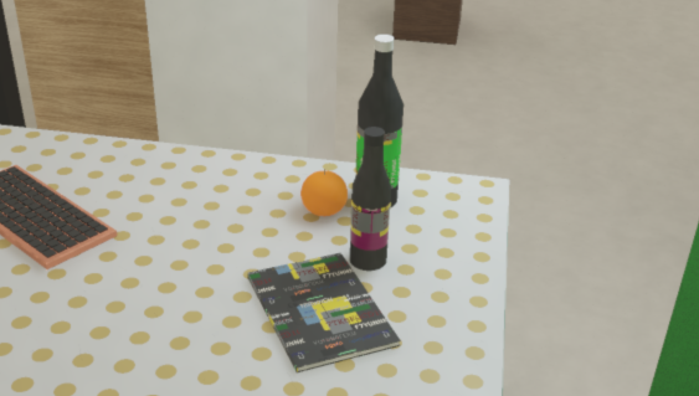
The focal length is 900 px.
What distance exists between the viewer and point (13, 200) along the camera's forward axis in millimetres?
1527

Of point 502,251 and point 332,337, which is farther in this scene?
point 502,251

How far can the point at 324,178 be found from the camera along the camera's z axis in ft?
4.950

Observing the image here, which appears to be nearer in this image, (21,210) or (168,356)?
(168,356)

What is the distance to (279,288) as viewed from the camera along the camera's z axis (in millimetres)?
1355

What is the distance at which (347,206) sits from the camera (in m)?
1.572

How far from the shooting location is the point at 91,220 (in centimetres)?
148.3

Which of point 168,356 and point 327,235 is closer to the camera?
point 168,356

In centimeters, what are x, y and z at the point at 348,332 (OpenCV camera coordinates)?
(-0.2, 19.0, 127.5)

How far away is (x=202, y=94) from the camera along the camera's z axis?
270.9 cm

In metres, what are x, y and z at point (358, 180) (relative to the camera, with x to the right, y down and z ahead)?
(0.013, -0.026, 1.348)

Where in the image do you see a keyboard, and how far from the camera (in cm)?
[32,216], 148.8 cm

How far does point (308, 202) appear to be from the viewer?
151.1 cm

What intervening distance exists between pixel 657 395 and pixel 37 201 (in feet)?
4.101

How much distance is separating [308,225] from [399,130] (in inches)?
8.62

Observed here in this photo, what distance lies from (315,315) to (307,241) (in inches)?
7.98

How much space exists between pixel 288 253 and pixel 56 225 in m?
0.381

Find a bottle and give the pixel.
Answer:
(370,206)

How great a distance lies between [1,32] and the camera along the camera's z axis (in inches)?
97.12

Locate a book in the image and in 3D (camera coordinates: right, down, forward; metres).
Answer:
(322, 312), at (-0.040, 0.166, 1.311)
